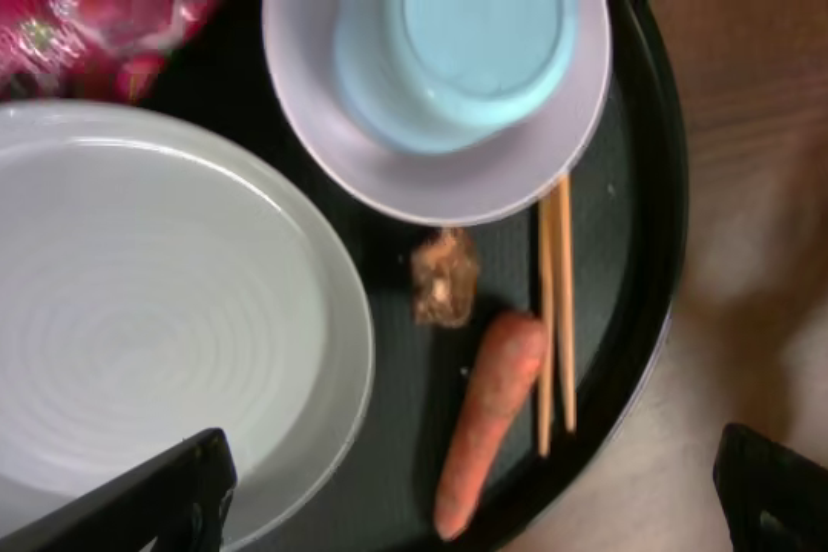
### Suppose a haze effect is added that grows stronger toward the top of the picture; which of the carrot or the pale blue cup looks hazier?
the pale blue cup

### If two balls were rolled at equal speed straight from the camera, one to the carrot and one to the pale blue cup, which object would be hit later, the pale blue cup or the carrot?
the carrot

